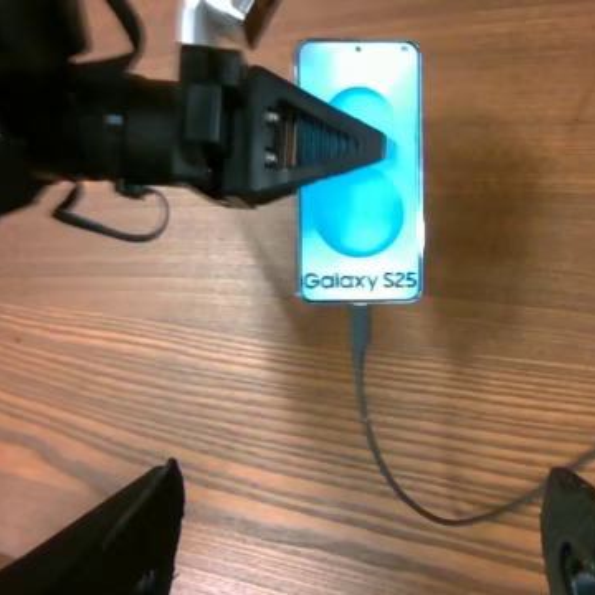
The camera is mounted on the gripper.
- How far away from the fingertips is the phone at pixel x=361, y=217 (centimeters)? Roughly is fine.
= 21
